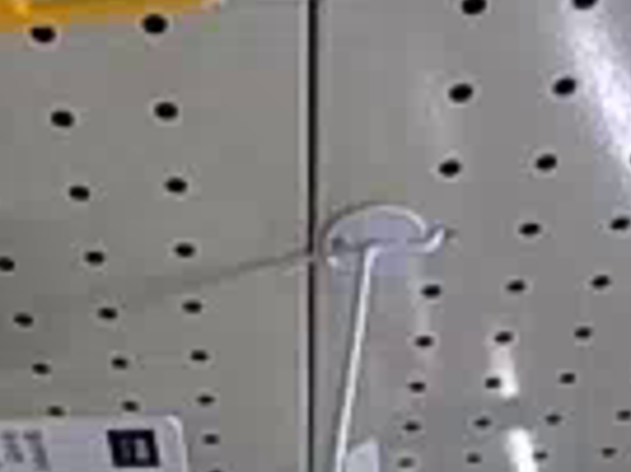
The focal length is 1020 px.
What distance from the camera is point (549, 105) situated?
29.9cm

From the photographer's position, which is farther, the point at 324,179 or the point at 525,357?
the point at 525,357

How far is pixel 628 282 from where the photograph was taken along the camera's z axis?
0.37 m

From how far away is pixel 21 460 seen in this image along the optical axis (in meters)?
0.25

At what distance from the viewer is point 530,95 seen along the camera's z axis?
0.29 metres

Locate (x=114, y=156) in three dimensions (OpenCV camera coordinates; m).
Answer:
(-0.059, -0.023, 0.294)

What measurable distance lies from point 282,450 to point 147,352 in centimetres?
9.4

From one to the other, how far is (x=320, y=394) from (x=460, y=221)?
0.11m

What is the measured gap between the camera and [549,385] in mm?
420

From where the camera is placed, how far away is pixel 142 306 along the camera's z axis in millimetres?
349

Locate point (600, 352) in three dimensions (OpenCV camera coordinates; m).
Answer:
(0.110, 0.046, 0.403)

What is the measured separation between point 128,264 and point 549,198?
0.451 feet

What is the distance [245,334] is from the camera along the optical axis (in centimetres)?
36.7

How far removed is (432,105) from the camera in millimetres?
294

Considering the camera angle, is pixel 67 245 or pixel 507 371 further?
pixel 507 371

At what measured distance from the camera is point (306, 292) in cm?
35.4

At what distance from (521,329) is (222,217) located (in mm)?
132

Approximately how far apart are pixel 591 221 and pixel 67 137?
0.565 ft

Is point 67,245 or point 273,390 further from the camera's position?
point 273,390

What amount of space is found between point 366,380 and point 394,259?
78 mm

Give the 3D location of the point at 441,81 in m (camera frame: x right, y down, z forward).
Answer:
(0.035, -0.043, 0.288)
